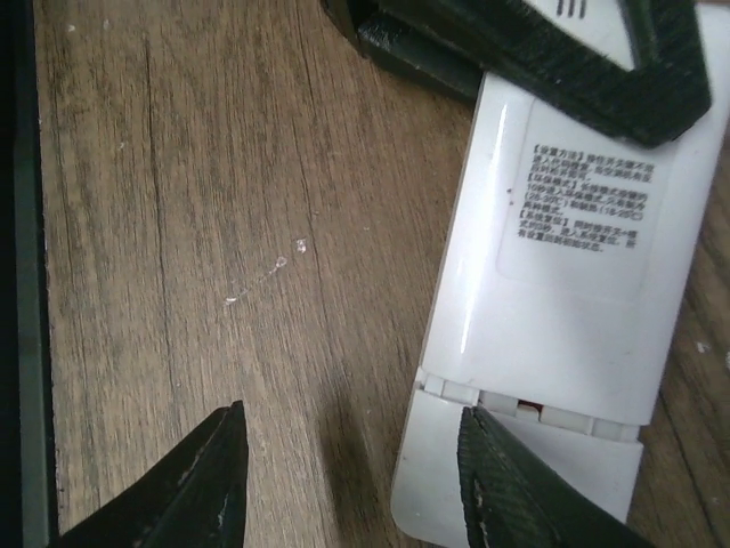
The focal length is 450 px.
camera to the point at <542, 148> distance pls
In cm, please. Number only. 10
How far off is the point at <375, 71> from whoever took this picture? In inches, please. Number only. 6
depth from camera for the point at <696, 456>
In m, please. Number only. 0.12
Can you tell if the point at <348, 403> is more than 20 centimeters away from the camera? No.
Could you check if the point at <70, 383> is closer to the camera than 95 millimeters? No.
